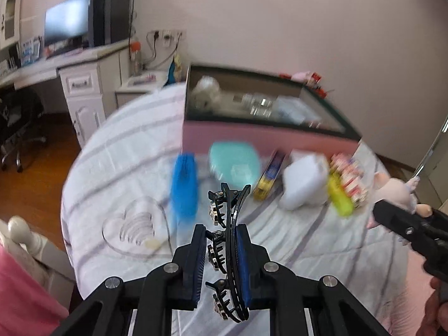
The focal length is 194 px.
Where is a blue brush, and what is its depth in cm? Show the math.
Position in the image: (185, 187)
Edge pixels: (170, 187), (197, 187)
Span in the image = 197 − 170 = 27 px
Physical span ≈ 2.6 cm
Depth = focal length × physical span ÷ span in the image = 194 × 2.6 ÷ 27 = 18.7 cm
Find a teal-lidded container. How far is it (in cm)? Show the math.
Position in the image: (235, 166)
Edge pixels: (209, 165), (261, 165)
Span in the image = 261 − 209 = 52 px
Physical span ≈ 5.3 cm
Depth = focal length × physical span ÷ span in the image = 194 × 5.3 ÷ 52 = 19.8 cm
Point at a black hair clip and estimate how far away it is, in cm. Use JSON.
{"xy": [229, 244], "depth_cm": 10.4}
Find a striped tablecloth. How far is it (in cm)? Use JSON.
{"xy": [302, 257], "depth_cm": 16.3}
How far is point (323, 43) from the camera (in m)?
1.038
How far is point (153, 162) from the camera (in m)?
0.220
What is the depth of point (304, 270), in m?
0.153
